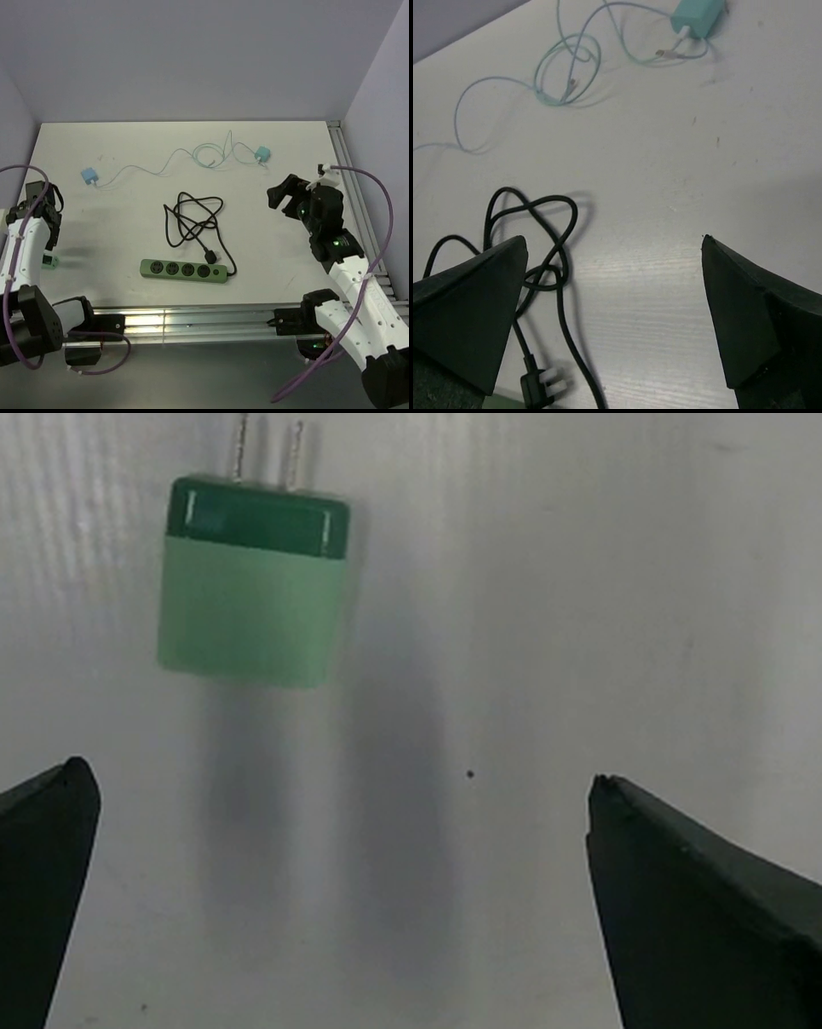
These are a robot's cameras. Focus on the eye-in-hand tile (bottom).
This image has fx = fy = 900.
How far does the TCP still need to travel forward to reach the level of the green adapter at (252,581)? (Unit: inches) Write numbers in words.
Three inches
lateral offset of the green adapter at (252,581) from the gripper fingers? (Unit: inches) Write numbers in words.
Left: one inch
